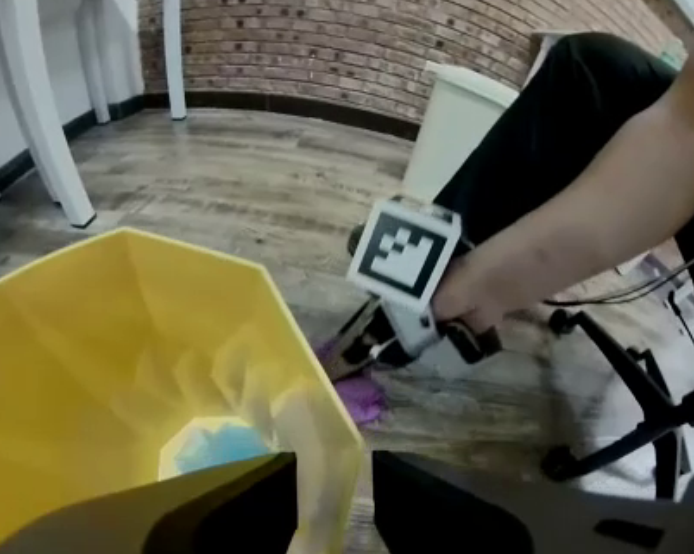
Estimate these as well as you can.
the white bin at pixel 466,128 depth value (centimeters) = 67.1
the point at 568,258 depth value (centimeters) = 16.4
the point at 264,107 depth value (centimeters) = 124.9
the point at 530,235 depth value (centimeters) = 17.5
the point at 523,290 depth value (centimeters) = 18.2
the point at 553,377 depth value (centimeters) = 48.4
